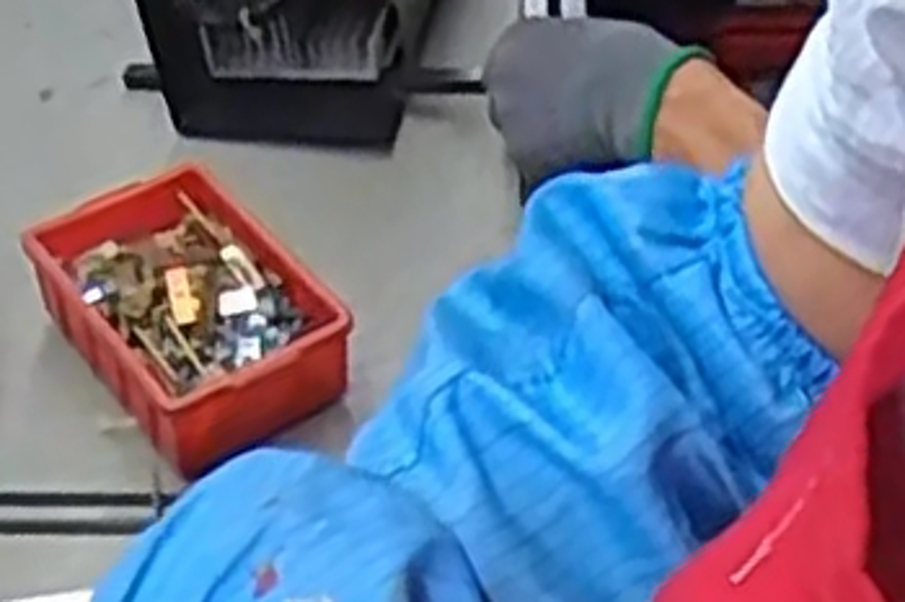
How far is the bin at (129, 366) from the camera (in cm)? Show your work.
Edges: (101, 194), (291, 429)
Physical span ≈ 14.2 cm
Span in pixels = √((291 - 101)² + (429 - 194)²) = 302 px
Focal length ≈ 1600 px
Depth = focal length · physical span / span in pixels = 1600 · 14.2 / 302 = 75.2 cm
